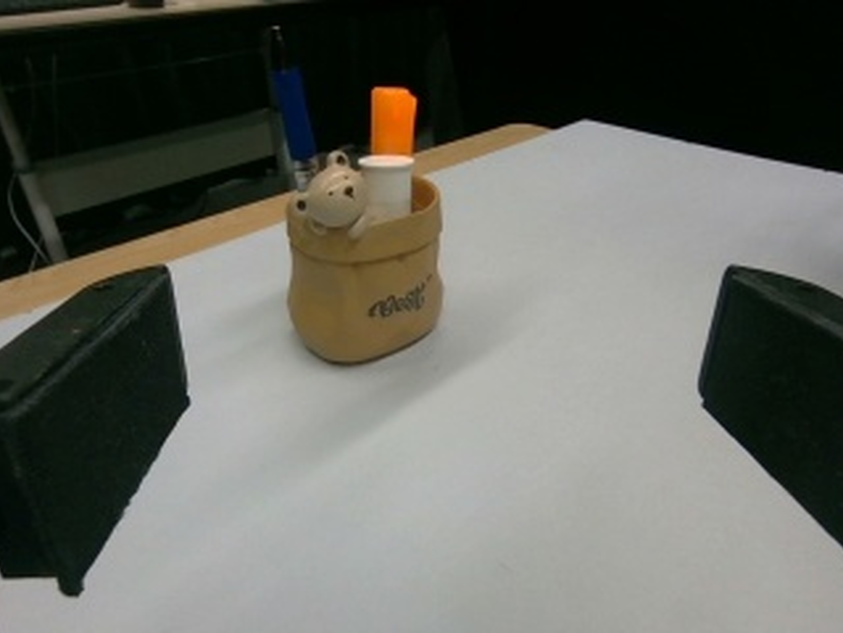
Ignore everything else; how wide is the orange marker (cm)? ~2.0 cm
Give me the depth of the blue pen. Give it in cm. ~23.2 cm
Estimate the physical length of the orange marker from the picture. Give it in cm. ~3.2 cm
